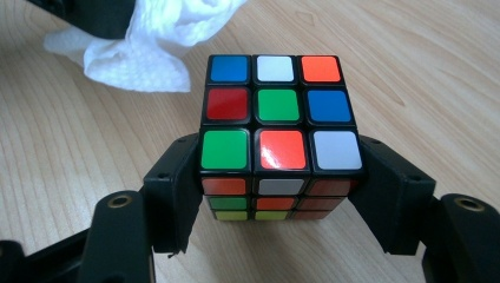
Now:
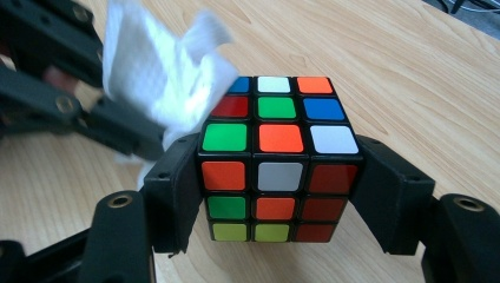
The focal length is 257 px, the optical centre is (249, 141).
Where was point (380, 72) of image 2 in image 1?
[400, 34]
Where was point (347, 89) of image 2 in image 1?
[360, 52]
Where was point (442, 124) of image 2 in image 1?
[471, 96]
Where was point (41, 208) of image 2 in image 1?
[0, 172]
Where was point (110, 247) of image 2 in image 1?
on the gripper
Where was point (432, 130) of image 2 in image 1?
[457, 103]
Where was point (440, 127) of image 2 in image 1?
[467, 100]
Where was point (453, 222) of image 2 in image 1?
on the gripper
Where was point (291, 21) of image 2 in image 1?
out of view
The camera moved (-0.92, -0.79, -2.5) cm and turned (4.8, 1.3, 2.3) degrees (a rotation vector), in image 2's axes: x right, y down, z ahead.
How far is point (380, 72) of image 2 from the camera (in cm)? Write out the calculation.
In image 1: (400, 34)
Lens distortion: small
Without the rotation = (400, 34) rotated by (-4.8, -1.3, -2.3) degrees = (384, 54)
Shift in y = 54 - 72 = -18 px
Pixels from centre = 54 - 141 = -87 px
Depth = (focal length * move down - pixels from centre * move ahead) / shift = (257 * (-0.79) - (-87) * (-2.5)) / (-18) = (-203.03 - 217.5) / (-18) = -420.53 / (-18) = 23.4 cm
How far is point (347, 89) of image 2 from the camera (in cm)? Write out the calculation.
In image 1: (360, 52)
Lens distortion: small
Without the rotation = (360, 52) rotated by (-4.8, -1.3, -2.3) degrees = (347, 72)
Shift in y = 72 - 89 = -17 px
Pixels from centre = 72 - 141 = -69 px
Depth = (focal length * move down - pixels from centre * move ahead) / shift = (257 * (-0.79) - (-69) * (-2.5)) / (-17) = (-203.03 - 172.5) / (-17) = -375.53 / (-17) = 22.1 cm
